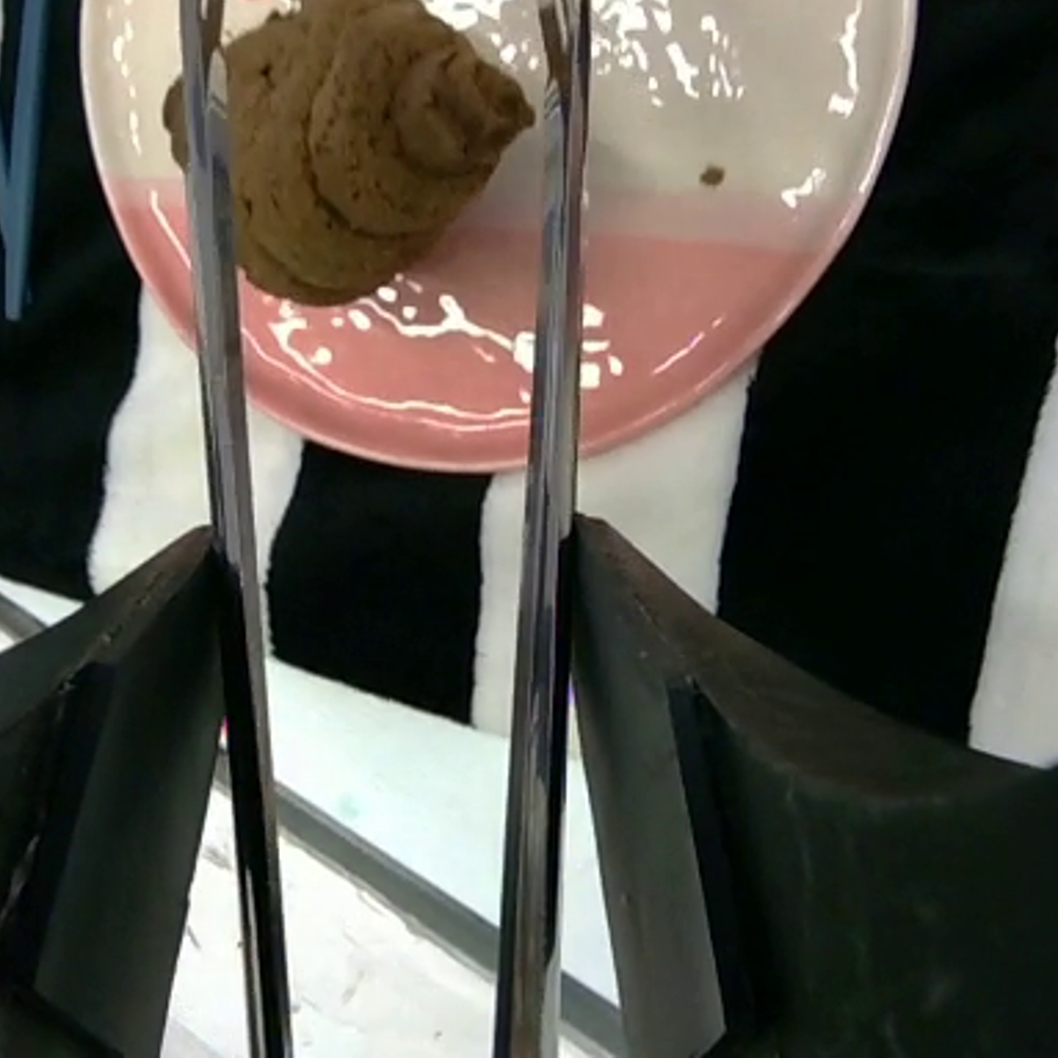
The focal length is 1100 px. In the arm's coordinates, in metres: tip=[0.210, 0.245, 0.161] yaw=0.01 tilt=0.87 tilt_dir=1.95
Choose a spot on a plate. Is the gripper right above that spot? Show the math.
Plate: pixel (738, 64)
Where the gripper would land: (619, 447)
Gap right in the picture ≈ 0.028 m
Gap up in the picture ≈ 0.085 m
Picture right, in the arm's axes = (cos(yaw), sin(yaw)) = (cos(0.01), sin(0.01)) = (1.000, 0.010)
Picture up, in the arm's axes = (-sin(yaw), cos(yaw)) = (-0.010, 1.000)
Move = gap right × picture right + gap up × picture up = 0.028 × (1.000, 0.010) + 0.085 × (-0.010, 1.000) = (0.027, 0.085) m
New position = tip + move = (0.210, 0.245) + (0.027, 0.085) = (0.237, 0.330) m
Distance to move = √(0.027² + 0.085²) = 0.089 m
Lined up (within 0.02 m)? 0.089 ≥ 0.02, so no
